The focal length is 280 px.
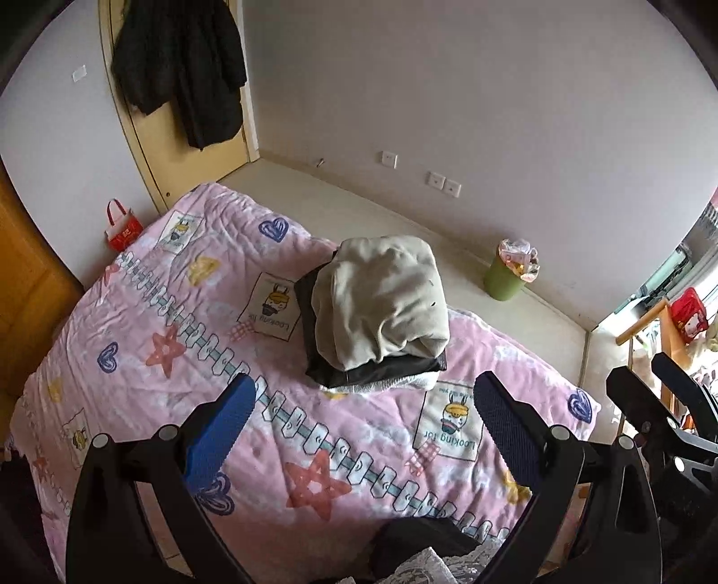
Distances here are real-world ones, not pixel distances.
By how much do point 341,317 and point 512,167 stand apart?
1.108 m

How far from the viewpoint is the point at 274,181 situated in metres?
1.855

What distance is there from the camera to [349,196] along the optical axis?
5.805 ft

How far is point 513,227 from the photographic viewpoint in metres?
1.250

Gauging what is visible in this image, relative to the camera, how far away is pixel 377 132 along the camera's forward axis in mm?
1306

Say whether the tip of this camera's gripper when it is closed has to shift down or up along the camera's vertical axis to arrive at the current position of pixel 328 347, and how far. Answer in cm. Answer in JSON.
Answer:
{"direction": "down", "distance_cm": 6.0}

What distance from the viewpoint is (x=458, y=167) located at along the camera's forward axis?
1.202 meters

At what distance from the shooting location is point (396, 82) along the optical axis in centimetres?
101.7

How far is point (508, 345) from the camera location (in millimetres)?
681

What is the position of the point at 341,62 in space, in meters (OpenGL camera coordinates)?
(-0.101, 1.216, -1.041)

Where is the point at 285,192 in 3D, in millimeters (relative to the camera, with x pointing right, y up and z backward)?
(-527, 734, -1780)

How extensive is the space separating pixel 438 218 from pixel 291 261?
1.035 m

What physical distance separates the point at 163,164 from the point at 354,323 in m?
1.845

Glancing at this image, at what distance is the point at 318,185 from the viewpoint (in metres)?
1.832

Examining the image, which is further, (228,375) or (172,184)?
(172,184)

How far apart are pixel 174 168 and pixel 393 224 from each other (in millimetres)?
1582

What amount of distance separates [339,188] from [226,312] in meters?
1.380

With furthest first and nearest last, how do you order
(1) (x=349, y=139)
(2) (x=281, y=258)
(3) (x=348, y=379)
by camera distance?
(1) (x=349, y=139)
(2) (x=281, y=258)
(3) (x=348, y=379)

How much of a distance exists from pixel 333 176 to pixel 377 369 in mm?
1565

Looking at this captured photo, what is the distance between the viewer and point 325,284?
569 mm

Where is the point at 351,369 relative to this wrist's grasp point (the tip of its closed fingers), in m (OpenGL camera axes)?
(-0.018, -0.103, -0.381)

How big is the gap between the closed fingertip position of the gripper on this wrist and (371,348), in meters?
0.358

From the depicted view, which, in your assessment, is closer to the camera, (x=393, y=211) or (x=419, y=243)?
(x=419, y=243)

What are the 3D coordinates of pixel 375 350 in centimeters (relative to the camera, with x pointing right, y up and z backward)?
(2.7, -9.4, -48.6)

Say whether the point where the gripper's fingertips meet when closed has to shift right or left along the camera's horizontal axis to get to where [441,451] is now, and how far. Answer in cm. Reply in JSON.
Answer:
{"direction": "right", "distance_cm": 18.2}

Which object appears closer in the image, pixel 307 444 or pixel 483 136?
pixel 307 444

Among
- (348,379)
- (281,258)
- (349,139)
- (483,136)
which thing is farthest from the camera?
(349,139)
